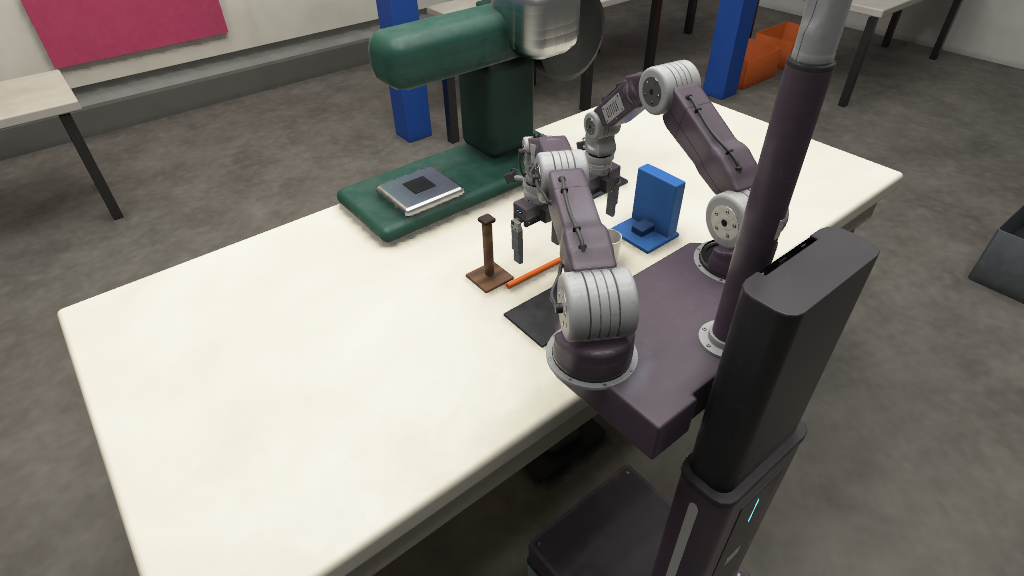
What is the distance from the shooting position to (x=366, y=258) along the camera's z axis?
1572 millimetres

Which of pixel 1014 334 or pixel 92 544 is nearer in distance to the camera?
pixel 92 544

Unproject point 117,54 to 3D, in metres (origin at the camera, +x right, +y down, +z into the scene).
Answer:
(-2.625, -1.554, 3.966)

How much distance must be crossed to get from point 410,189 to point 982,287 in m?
2.664

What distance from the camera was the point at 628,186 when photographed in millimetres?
1831

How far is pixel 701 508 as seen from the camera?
1.001m

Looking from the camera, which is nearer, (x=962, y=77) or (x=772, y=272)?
(x=772, y=272)

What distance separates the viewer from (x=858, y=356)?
7.907ft

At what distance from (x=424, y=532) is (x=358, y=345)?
42.9cm

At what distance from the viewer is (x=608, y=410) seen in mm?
929

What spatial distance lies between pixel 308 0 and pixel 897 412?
4.677m

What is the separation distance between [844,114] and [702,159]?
3.774 metres

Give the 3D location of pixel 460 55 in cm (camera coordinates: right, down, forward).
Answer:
(-13.5, -61.1, 156.7)

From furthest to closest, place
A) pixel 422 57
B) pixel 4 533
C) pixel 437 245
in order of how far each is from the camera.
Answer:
pixel 4 533 > pixel 437 245 > pixel 422 57

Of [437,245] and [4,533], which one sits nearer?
[437,245]

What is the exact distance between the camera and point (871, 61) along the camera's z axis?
193.11 inches

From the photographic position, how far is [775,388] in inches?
32.03

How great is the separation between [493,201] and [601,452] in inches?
37.83

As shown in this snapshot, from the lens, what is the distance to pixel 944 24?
4749 mm

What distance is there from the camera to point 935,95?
4.363m

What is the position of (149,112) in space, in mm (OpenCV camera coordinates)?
(-2560, -1239, 4210)

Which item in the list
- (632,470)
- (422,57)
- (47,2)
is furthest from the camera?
(47,2)

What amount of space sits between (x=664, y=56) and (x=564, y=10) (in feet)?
12.767
